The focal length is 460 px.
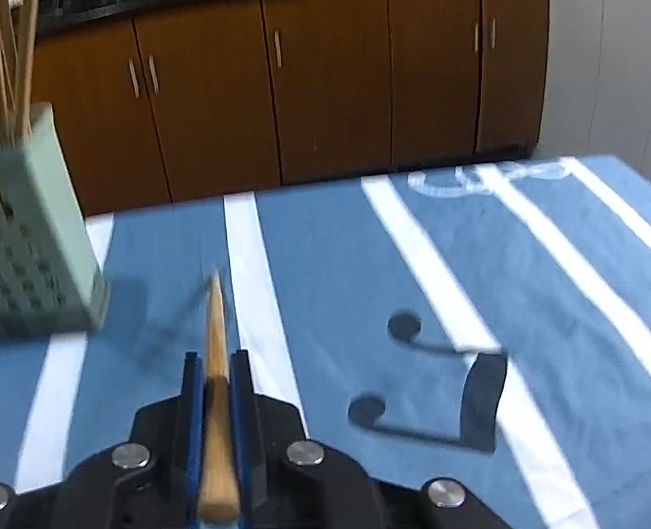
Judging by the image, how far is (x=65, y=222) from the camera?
0.24 m

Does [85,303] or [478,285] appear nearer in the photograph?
[85,303]

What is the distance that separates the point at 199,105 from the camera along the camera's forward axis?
130.1 cm

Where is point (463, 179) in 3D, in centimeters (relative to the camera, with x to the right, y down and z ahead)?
(14.4, -8.4, 45.0)

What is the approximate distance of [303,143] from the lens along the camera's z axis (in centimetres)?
150.1

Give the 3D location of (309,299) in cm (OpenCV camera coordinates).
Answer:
(-1.0, 2.4, 31.0)

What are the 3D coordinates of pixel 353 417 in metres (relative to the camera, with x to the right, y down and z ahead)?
(0.018, 0.081, 0.236)

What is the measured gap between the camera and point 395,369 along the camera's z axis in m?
0.26

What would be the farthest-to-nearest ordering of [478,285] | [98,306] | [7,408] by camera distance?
[478,285] > [98,306] > [7,408]

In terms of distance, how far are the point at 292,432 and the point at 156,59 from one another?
1343 millimetres

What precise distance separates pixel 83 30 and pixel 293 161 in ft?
2.63

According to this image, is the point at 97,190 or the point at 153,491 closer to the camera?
the point at 153,491

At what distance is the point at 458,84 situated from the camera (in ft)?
5.07

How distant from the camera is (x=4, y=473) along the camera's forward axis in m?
0.18

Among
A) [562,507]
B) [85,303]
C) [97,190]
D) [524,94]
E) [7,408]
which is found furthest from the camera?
[524,94]

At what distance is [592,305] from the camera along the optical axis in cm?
30.2

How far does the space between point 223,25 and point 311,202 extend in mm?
1036

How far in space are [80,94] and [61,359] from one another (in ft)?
3.88

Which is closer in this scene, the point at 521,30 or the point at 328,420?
the point at 328,420

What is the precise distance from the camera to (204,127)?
4.434 feet

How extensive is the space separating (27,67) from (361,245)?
0.872ft

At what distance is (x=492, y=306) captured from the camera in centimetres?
30.5

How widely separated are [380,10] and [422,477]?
142.8cm
